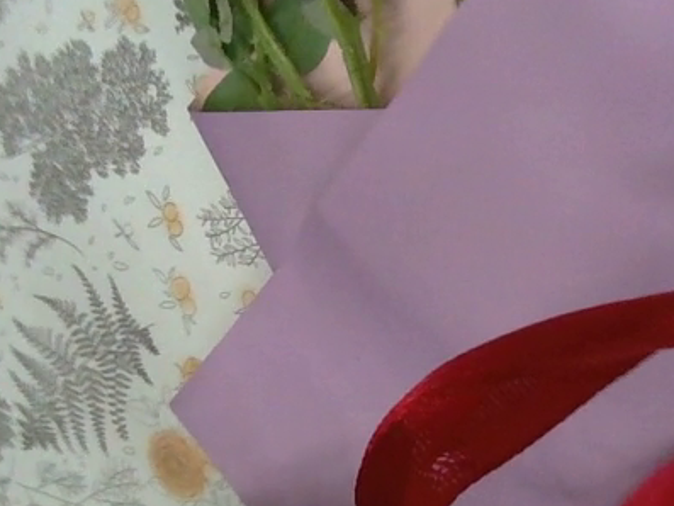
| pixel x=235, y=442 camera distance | 29.3 centimeters |
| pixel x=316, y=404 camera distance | 27.1 centimeters |
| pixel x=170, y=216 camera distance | 32.2 centimeters |
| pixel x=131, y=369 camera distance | 35.8 centimeters |
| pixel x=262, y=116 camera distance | 25.0 centimeters |
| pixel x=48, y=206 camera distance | 37.0 centimeters |
